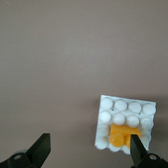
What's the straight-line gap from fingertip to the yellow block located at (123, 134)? 139 mm
